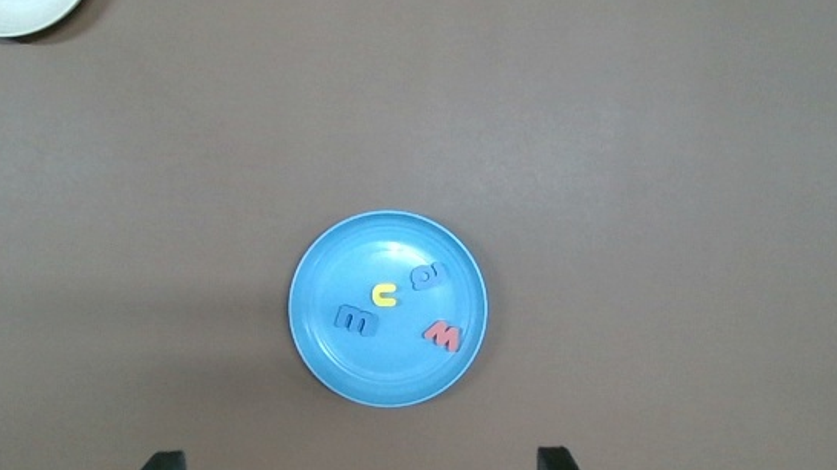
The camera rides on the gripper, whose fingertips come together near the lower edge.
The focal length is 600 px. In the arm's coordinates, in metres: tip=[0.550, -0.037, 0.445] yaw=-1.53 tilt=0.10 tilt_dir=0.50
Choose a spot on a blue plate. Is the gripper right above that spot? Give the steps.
Blue plate: at (388, 303)
Spot straight below the gripper: (408, 287)
Error right in the picture ≈ -0.021 m
Error up in the picture ≈ -0.017 m
Picture right, in the arm's axes = (cos(yaw), sin(yaw)) = (cos(-1.53), sin(-1.53)) = (0.041, -0.999)
Picture up, in the arm's axes = (-sin(yaw), cos(yaw)) = (0.999, 0.041)
Move = error right × picture right + error up × picture up = -0.021 × (0.041, -0.999) + (-0.017) × (0.999, 0.041) = (-0.018, 0.020) m
New position = tip + move = (0.550, -0.037) + (-0.018, 0.020) = (0.532, -0.017) m
Length of the move = √((-0.018)² + 0.020²) = 0.027 m
Lined up (within 0.02 m)? 0.027 ≥ 0.02, so no
